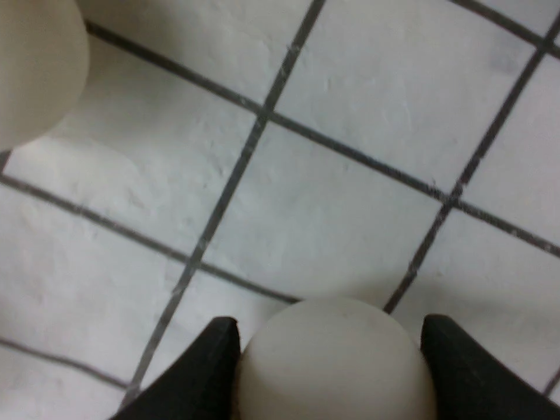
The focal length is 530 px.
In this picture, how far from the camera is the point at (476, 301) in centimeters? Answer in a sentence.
The z-distance from the camera to the point at (476, 301) is 12.5 cm.
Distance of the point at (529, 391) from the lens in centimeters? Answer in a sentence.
From the lens, the point at (529, 391) is about 8.1 cm away.
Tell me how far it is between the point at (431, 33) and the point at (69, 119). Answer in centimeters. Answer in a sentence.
The segment joining the point at (431, 33) and the point at (69, 119) has a length of 8.0 cm.
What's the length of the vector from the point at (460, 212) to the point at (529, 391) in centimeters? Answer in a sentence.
Taking depth into account, the point at (460, 212) and the point at (529, 391) are 4.9 cm apart.
